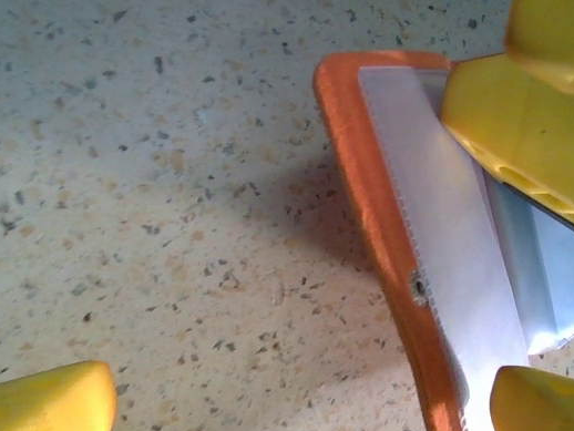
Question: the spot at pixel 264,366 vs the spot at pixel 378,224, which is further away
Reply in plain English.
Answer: The spot at pixel 264,366 is further away.

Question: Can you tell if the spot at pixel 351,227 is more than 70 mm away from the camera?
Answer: Yep

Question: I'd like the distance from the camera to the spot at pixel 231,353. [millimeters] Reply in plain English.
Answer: The camera is 116 mm from the spot at pixel 231,353.

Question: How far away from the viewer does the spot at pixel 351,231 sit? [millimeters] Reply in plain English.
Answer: Close to 129 mm.

